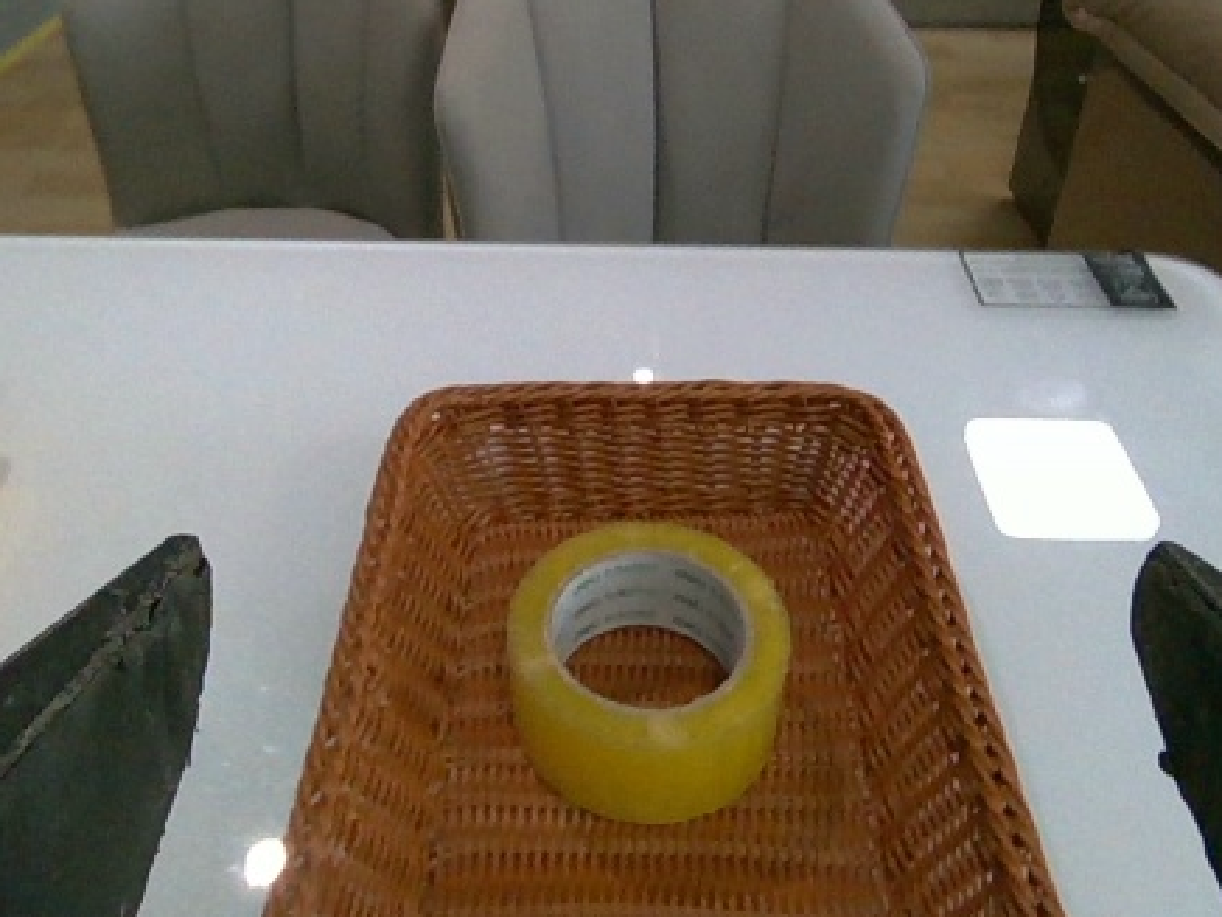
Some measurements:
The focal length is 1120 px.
Question: Does the right side of the frame lie nearer to the basket at (881, 853) than the left side does?
[a] yes
[b] no
Answer: a

Question: If you covered the right half of this photo with your hand, would most of the basket at (881, 853) still be visible?
[a] yes
[b] no
Answer: b

